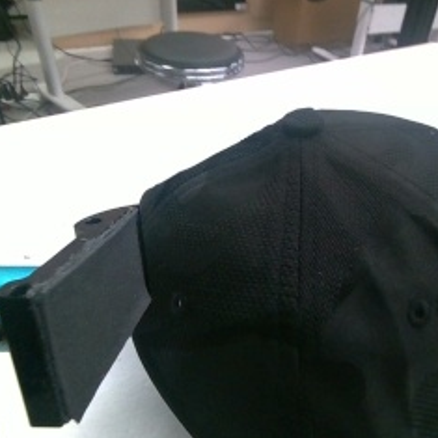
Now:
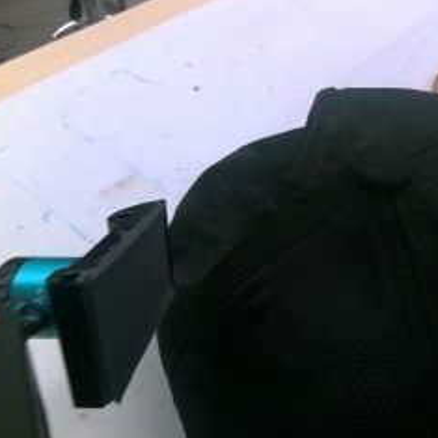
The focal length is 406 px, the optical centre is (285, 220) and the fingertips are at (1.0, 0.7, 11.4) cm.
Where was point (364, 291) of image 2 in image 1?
[264, 189]
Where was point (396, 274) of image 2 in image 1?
[288, 182]
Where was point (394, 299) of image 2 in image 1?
[281, 197]
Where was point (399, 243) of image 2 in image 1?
[298, 165]
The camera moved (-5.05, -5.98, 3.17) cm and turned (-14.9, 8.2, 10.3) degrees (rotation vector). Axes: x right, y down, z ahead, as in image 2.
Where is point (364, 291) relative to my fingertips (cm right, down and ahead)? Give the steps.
Same point in image 1: (264, 189)
Lens distortion: small
Corrected for the turn = (264, 189) rotated by (14.9, -8.2, -10.3) degrees = (186, 87)
Shift in y = 87 − 291 = -204 px
Pixels from centre = 87 − 220 = -133 px
Depth = (focal length × move down − pixels from centre × move ahead) / shift = (406 × (-5.98) − (-133) × 3.17) / (-204) = (-2427.88 − (-421.61)) / (-204) = -2006.27 / (-204) = 9.8 cm
Right of the camera = (x − centre x) × depth / focal length = (364 − 285) × 9.8 / 406 = 1.9 cm
Down from the camera = (y − centre y) × depth / focal length = (291 − 220) × 9.8 / 406 = 1.7 cm
Offset = (right, down, depth) − fingertips = (1.9, 1.7, 9.8) − (1.0, 0.7, 11.4) = (0.9, 1.0, -1.6) cm
Between the fingers? yes
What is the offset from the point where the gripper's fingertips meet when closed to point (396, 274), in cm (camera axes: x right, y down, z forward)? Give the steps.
Same point in image 1: (288, 182)
Lens distortion: small
Corrected for the turn = (288, 182) rotated by (14.9, -8.2, -10.3) degrees = (211, 75)
Shift in y = 75 − 274 = -199 px
Pixels from centre = 75 − 220 = -145 px
Depth = (focal length × move down − pixels from centre × move ahead) / shift = (406 × (-5.98) − (-145) × 3.17) / (-199) = (-2427.88 − (-459.65)) / (-199) = -1968.23 / (-199) = 9.9 cm
Right of the camera = (x − centre x) × depth / focal length = (396 − 285) × 9.9 / 406 = 2.7 cm
Down from the camera = (y − centre y) × depth / focal length = (274 − 220) × 9.9 / 406 = 1.3 cm
Offset = (right, down, depth) − fingertips = (2.7, 1.3, 9.9) − (1.0, 0.7, 11.4) = (1.7, 0.6, -1.5) cm
Between the fingers? yes
